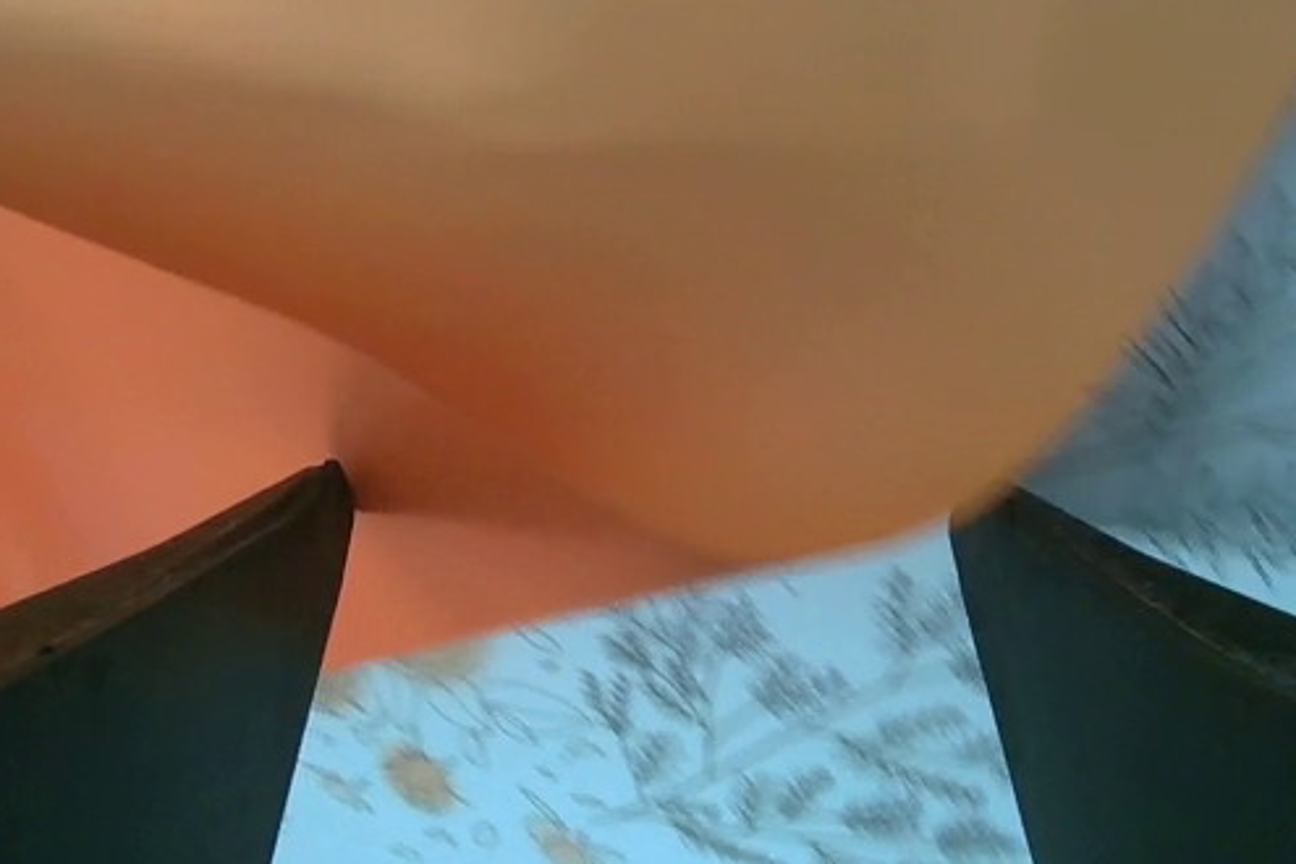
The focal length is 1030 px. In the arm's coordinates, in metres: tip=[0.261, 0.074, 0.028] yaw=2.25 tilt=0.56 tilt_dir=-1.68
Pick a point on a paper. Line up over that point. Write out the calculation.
Paper: at (603, 132)
Spot straight below the gripper: (680, 452)
Offset right in the picture ≈ -0.013 m
Offset up in the picture ≈ 0.048 m
Picture right, in the arm's axes = (cos(yaw), sin(yaw)) = (cos(2.25), sin(2.25)) = (-0.628, 0.778)
Picture up, in the arm's axes = (-sin(yaw), cos(yaw)) = (-0.778, -0.628)
Move = offset right × picture right + offset up × picture up = -0.013 × (-0.628, 0.778) + 0.048 × (-0.778, -0.628) = (-0.029, -0.040) m
Goal = tip + move = (0.261, 0.074) + (-0.029, -0.040) = (0.232, 0.034) m
Distance to move = √((-0.029)² + (-0.040)²) = 0.049 m
Lined up before moving (within 0.02 m)? 0.049 ≥ 0.02, so no
